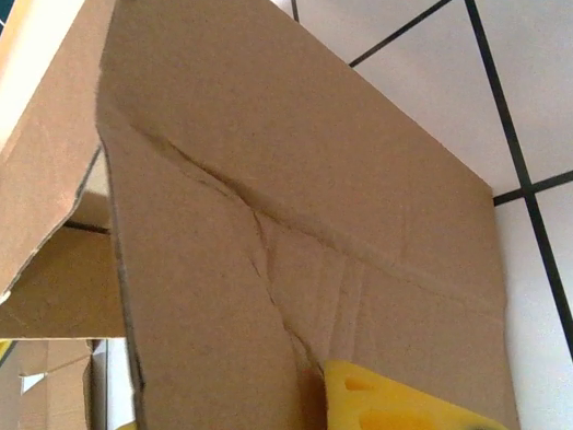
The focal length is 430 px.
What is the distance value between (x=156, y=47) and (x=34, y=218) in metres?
0.059

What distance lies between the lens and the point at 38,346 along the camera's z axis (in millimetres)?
574

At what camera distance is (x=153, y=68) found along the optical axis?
0.074m

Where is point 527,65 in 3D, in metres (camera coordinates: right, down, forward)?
(0.096, -0.059, 0.171)

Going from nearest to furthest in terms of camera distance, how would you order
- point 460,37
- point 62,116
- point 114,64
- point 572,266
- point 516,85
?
point 114,64 → point 62,116 → point 572,266 → point 516,85 → point 460,37

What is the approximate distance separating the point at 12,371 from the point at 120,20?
0.786 meters

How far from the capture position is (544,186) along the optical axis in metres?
0.159

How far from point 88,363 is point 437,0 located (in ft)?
1.472

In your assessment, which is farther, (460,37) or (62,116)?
(460,37)

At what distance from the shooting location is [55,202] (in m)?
0.095

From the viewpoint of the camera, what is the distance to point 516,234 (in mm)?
164

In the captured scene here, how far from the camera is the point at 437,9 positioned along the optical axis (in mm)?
205

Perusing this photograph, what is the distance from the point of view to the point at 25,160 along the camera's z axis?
11.9cm

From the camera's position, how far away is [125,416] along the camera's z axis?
14.73 inches

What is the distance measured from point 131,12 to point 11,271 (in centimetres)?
8.4

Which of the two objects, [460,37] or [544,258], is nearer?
[544,258]

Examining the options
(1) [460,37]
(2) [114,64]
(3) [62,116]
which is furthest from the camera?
(1) [460,37]

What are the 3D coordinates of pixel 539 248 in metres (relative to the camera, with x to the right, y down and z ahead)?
(0.094, 0.013, 0.157)

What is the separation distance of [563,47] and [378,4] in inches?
4.00

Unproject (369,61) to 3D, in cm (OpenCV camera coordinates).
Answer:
(4.4, -8.1, 23.1)

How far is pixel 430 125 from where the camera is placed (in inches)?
7.81

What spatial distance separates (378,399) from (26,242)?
94 millimetres

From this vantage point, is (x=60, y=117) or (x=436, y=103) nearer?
(x=60, y=117)
